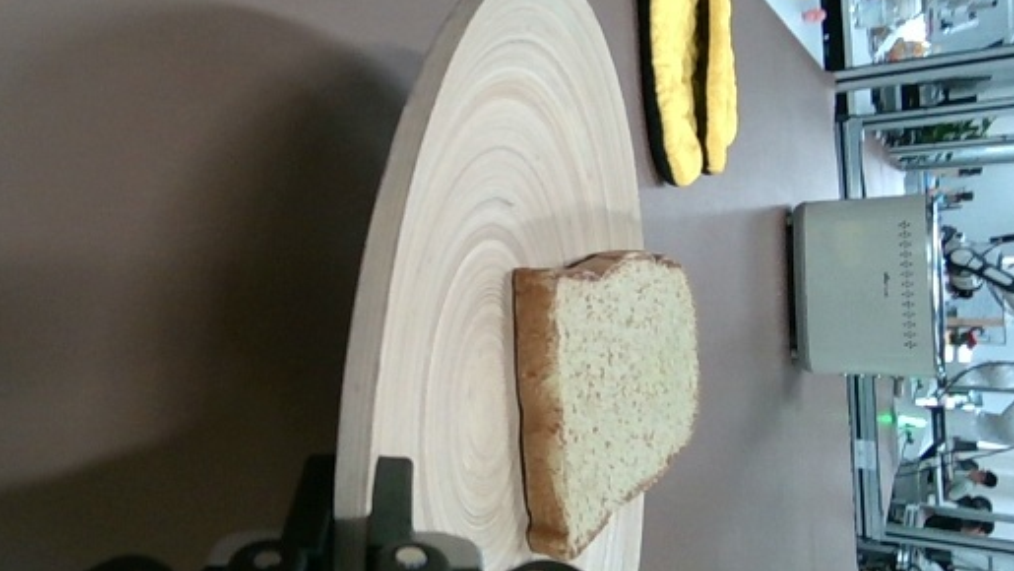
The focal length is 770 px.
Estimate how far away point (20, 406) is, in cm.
19.0
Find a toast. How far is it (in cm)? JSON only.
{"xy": [613, 390], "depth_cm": 31.1}
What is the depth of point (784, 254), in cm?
108.2
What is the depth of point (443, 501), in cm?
21.2
